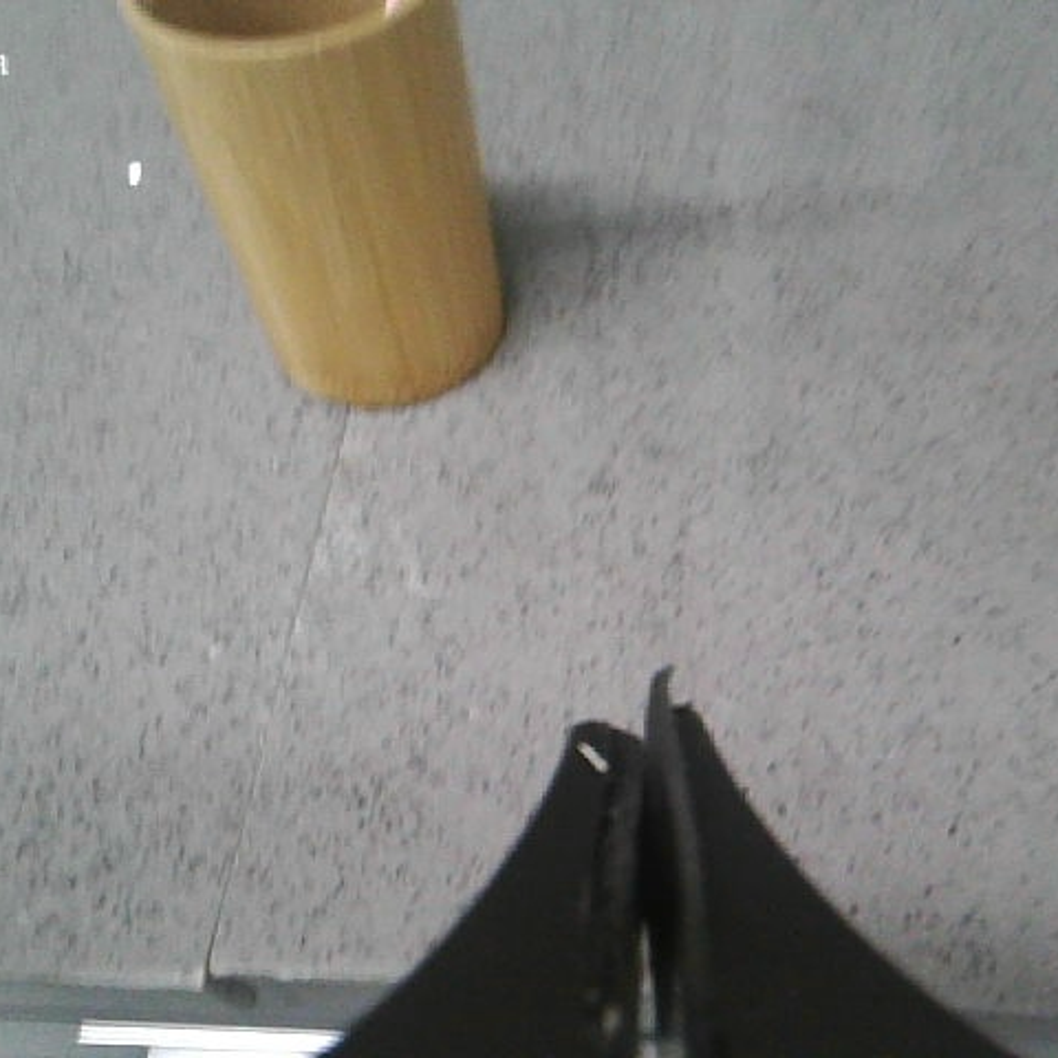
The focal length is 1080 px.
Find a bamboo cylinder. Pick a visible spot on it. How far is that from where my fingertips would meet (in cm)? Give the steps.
Where the fingertips would meet: pixel (646, 801), depth ≈ 11.7 cm
Bamboo cylinder: pixel (320, 111), depth ≈ 26.3 cm
Ahead = object depth - fingertip depth = 26.3 - 11.7 = 14.6 cm
Right of the fingertips ≈ -7.5 cm
Down from the fingertips ≈ -12.6 cm
Total distance = sqrt(ahead^2 + right^2 + down^2) = sqrt(14.6^2 + (-7.5)^2 + (-12.6)^2) = 20.7 cm
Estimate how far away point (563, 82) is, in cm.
45.5
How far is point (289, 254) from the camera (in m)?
0.301
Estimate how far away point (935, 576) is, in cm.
31.2
